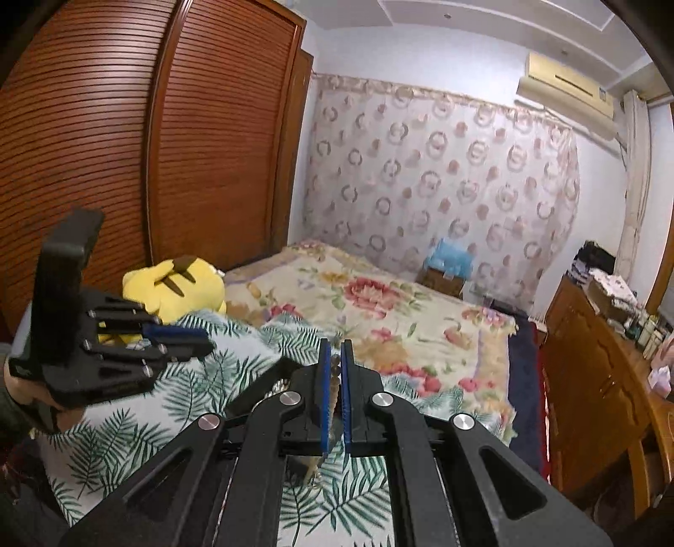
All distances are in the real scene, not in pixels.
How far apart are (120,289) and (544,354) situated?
256.9 cm

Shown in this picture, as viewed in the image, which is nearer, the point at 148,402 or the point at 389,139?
the point at 148,402

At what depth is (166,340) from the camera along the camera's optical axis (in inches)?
6.78

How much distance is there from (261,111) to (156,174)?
608 mm

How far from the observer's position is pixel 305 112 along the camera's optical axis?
6.430 ft

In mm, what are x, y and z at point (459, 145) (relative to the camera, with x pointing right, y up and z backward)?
(930, 1039, -1584)

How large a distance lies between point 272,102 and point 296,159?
3.575ft

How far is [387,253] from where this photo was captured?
85.17 inches

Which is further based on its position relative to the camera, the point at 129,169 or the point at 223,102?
the point at 223,102

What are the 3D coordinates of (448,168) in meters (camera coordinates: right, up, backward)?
(0.857, 0.871, -1.696)

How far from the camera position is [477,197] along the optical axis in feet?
5.502

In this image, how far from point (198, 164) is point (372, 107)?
1.561 metres

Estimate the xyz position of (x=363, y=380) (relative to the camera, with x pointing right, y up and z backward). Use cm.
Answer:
(1.0, -3.6, -9.1)

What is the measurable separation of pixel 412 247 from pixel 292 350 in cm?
160.3

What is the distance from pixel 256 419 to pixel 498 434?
82.4 centimetres

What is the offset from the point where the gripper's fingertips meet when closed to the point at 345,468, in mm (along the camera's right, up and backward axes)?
(12, -197, -138)

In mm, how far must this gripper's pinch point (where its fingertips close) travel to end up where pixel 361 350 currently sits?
770

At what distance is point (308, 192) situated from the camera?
89.99 inches

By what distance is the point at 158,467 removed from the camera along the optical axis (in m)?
0.042

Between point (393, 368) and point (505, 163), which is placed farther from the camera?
point (505, 163)

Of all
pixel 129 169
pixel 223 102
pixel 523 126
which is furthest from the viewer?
pixel 523 126

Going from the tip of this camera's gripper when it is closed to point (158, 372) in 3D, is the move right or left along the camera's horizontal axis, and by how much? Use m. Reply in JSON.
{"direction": "left", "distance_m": 0.124}

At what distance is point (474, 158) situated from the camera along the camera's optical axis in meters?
1.572

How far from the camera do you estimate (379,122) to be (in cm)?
177.5

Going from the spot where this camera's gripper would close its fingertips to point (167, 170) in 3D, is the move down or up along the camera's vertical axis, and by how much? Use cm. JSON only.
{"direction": "up", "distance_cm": 45.2}

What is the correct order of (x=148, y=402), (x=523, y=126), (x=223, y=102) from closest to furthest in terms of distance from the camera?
1. (x=148, y=402)
2. (x=223, y=102)
3. (x=523, y=126)

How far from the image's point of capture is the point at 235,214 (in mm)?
1161
